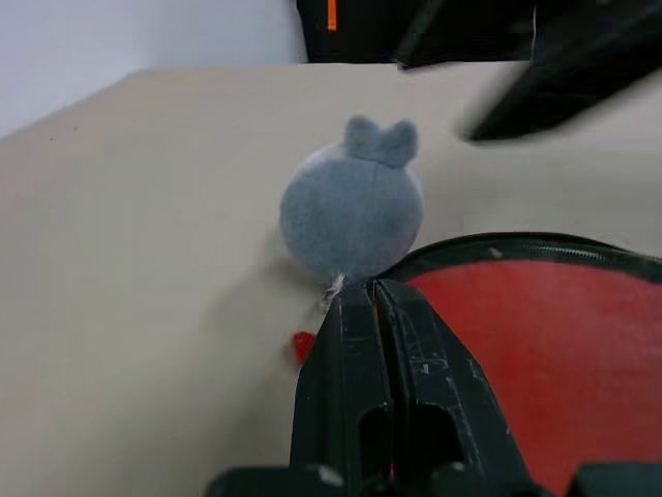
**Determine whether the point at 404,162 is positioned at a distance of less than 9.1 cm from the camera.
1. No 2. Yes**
1

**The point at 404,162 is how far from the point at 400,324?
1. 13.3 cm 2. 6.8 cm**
1

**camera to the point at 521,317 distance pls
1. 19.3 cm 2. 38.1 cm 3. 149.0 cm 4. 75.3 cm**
1

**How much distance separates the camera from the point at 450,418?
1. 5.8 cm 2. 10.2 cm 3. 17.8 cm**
1

